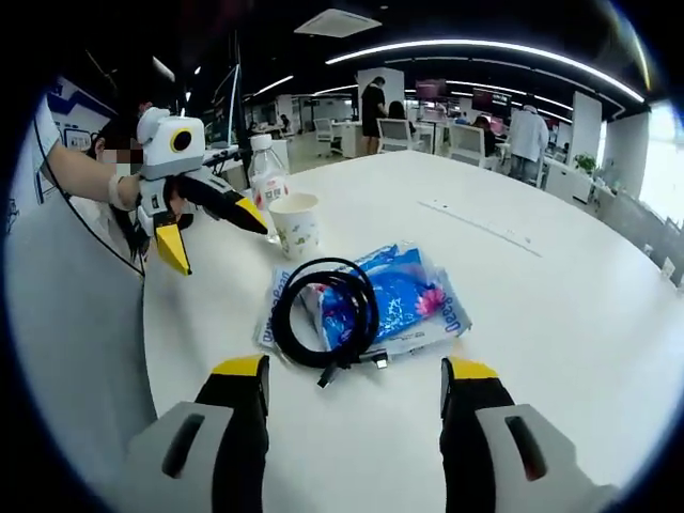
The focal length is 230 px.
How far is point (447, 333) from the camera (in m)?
0.194
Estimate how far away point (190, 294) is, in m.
0.267
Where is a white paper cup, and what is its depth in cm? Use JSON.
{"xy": [293, 213], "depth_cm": 27.1}
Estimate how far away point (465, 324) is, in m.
0.188
